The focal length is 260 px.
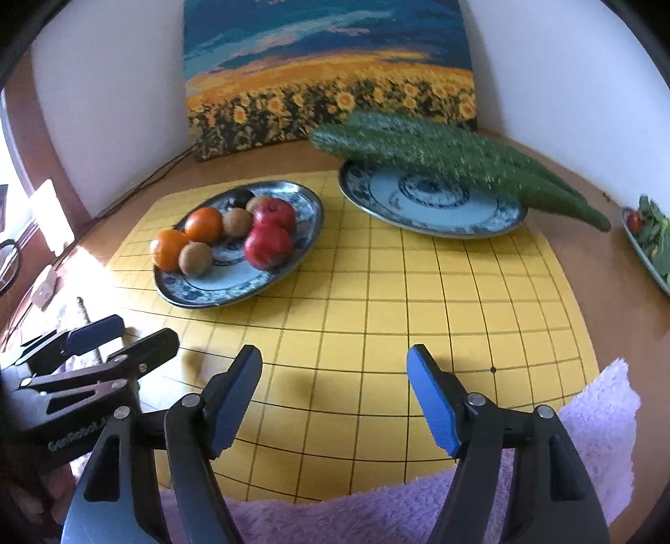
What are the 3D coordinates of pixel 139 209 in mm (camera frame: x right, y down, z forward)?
(-313, -113, 309)

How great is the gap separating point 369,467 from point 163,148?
1.974 feet

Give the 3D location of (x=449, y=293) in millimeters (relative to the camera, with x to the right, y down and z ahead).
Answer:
(70, 8, 148)

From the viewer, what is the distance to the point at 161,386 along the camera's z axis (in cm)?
12.5

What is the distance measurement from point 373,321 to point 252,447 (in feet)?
0.311

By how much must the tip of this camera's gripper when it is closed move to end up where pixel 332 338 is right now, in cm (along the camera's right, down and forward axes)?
(-0.3, -0.5, 1.0)

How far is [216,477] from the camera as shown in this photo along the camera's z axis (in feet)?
0.297

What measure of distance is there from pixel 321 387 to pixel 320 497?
2.25 inches

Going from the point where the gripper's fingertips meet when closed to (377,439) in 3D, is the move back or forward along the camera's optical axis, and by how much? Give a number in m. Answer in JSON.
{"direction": "back", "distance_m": 0.028}

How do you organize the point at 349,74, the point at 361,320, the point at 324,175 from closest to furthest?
the point at 361,320 < the point at 324,175 < the point at 349,74

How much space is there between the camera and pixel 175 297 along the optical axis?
0.155 m

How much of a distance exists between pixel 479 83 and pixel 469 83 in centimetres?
6.2

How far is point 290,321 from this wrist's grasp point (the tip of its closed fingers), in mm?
36

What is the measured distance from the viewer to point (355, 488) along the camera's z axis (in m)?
0.087

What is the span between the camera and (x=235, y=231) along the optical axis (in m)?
0.186

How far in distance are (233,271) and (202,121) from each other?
1.166 ft

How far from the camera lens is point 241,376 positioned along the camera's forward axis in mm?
87

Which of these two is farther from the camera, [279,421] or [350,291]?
[350,291]

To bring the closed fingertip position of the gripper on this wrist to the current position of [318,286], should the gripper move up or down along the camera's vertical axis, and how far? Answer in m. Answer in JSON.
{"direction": "up", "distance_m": 0.033}

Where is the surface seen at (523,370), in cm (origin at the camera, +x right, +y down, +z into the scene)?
(10.3, 5.0, 10.8)

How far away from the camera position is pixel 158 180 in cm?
38.2

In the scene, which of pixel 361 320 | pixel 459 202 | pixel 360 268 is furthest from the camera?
pixel 459 202

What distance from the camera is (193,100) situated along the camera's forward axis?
0.319 m

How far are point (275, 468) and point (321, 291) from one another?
0.106m

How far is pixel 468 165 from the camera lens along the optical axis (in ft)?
0.548

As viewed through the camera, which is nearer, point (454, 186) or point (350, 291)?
point (350, 291)

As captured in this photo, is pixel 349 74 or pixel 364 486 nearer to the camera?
pixel 364 486
